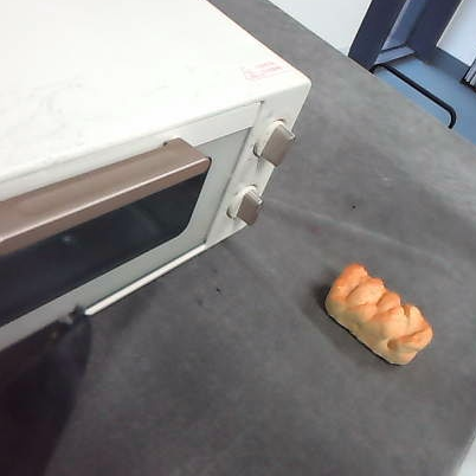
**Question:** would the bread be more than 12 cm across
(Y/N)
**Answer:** N

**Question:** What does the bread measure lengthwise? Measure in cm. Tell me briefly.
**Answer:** Measured along its longest side, the bread is about 10.2 cm.

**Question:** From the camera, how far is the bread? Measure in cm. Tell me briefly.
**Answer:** The depth of the bread is 49.7 cm.

